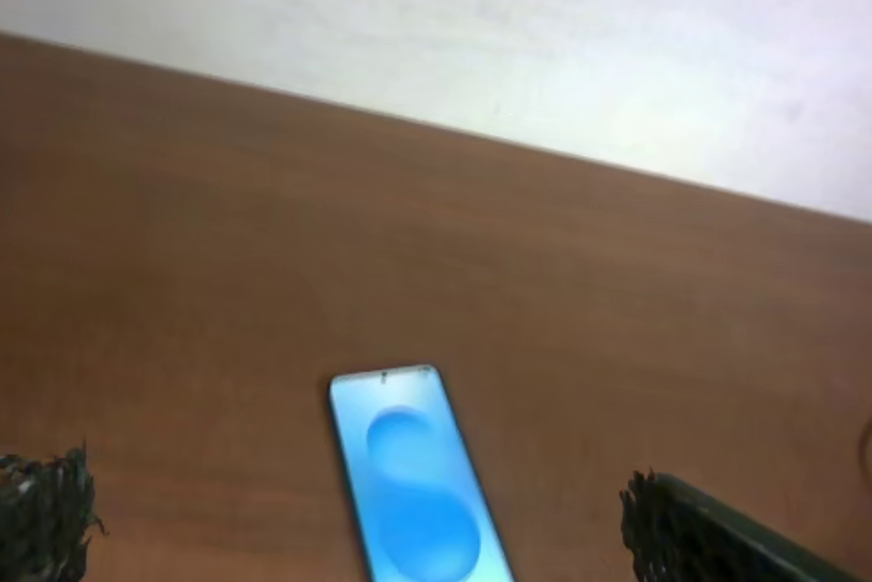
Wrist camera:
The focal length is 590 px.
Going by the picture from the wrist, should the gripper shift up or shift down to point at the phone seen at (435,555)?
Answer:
down
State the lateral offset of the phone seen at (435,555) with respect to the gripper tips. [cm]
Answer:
3.4 cm to the right
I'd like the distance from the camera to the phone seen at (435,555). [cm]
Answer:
around 30.7 cm
